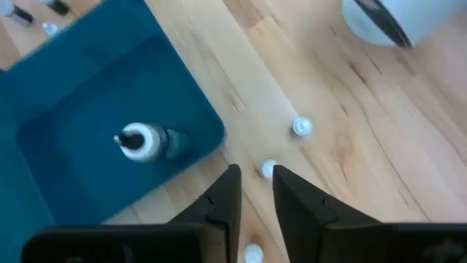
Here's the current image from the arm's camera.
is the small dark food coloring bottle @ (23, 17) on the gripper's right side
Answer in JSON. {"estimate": false}
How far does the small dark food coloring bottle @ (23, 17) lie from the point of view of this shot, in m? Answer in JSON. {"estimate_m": 0.304}
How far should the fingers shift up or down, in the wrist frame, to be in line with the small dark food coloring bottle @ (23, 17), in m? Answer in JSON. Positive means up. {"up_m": 0.089}
